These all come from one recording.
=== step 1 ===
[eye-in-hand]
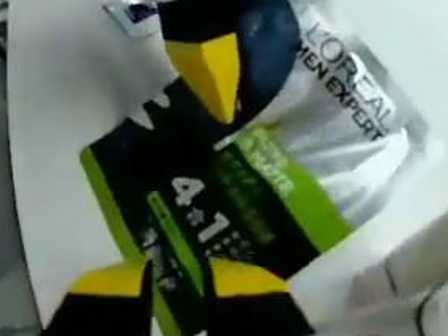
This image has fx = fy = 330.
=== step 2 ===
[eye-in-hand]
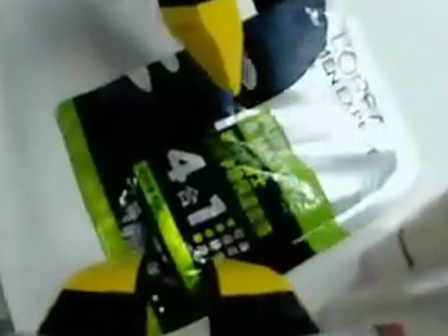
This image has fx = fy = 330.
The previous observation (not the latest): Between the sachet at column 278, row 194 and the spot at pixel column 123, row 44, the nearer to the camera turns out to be the sachet at column 278, row 194.
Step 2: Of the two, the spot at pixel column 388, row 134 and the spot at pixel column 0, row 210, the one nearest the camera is the spot at pixel column 0, row 210.
